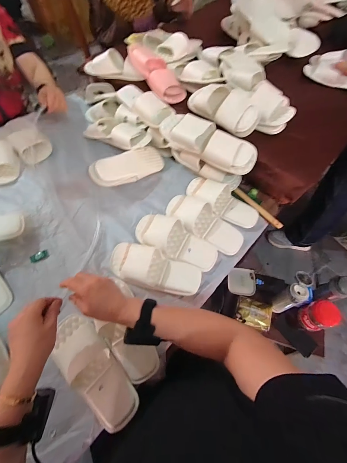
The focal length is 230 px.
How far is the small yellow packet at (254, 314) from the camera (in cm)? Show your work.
Edge pixels: (236, 307), (271, 320)
True span parallel to the image plane ~ 14.6 cm
Span in pixels = sqrt((271 - 236)**2 + (320 - 307)**2) = 37 px
Distance = focal length * true span / span in pixels = 230 * 14.6 / 37 = 90.8 cm
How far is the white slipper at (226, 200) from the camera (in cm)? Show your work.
Edge pixels: (192, 180), (256, 224)
True span parallel to the image plane ~ 23.2 cm
Span in pixels = sqrt((256 - 192)**2 + (224 - 180)**2) = 78 px
Distance = focal length * true span / span in pixels = 230 * 23.2 / 78 = 68.4 cm
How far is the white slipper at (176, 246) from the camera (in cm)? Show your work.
Edge pixels: (138, 221), (216, 261)
True span parallel to the image plane ~ 23.3 cm
Span in pixels = sqrt((216 - 138)**2 + (261 - 221)**2) = 88 px
Distance = focal length * true span / span in pixels = 230 * 23.3 / 88 = 60.9 cm
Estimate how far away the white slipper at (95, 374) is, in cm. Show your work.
Edge pixels: (60, 322), (127, 424)
True span parallel to the image plane ~ 24.8 cm
Span in pixels = sqrt((127 - 60)**2 + (424 - 322)**2) = 122 px
Distance = focal length * true span / span in pixels = 230 * 24.8 / 122 = 46.8 cm
